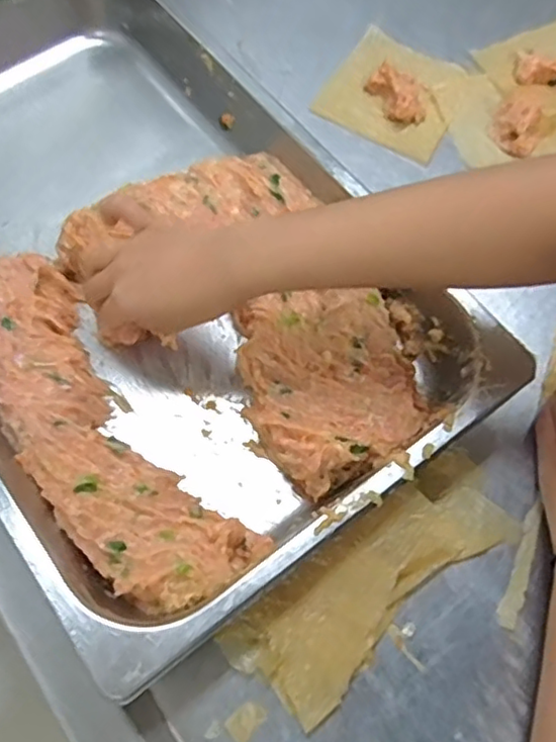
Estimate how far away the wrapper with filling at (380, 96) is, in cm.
58.1
